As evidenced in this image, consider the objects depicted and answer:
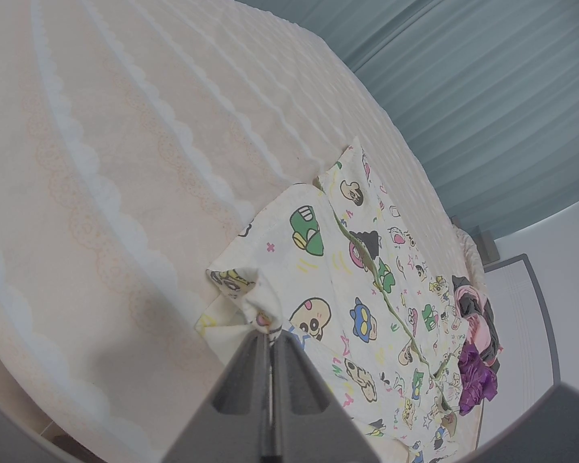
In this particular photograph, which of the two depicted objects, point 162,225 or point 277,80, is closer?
point 162,225

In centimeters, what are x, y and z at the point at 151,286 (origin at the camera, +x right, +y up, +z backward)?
(-7.4, -3.0, -9.7)

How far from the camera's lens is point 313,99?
36.7cm

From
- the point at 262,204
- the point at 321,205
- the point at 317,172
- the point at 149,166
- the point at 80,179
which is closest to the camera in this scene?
the point at 80,179

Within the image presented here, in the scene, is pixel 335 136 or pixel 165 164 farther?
pixel 335 136

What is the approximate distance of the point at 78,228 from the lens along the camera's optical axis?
79 millimetres

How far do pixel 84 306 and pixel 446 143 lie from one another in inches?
68.35

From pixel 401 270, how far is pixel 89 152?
39.3cm

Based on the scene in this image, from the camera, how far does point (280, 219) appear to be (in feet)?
0.578

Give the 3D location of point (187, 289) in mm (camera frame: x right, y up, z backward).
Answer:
(-58, -34, -110)

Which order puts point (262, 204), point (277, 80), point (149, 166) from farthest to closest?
1. point (277, 80)
2. point (262, 204)
3. point (149, 166)

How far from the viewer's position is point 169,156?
13.4cm

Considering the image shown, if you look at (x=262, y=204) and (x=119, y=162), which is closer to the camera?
(x=119, y=162)

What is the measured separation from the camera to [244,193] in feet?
0.555

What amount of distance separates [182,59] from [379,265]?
0.349 m

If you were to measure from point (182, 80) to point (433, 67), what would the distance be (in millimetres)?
1551

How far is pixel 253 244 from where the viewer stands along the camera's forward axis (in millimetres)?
151

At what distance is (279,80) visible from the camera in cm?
30.9

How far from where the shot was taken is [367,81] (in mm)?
1178

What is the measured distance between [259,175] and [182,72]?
5.76 inches

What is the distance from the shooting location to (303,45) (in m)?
0.572

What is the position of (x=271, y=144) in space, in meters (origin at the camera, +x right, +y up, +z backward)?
(-0.019, 0.096, -0.219)

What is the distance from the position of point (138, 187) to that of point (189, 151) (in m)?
0.054
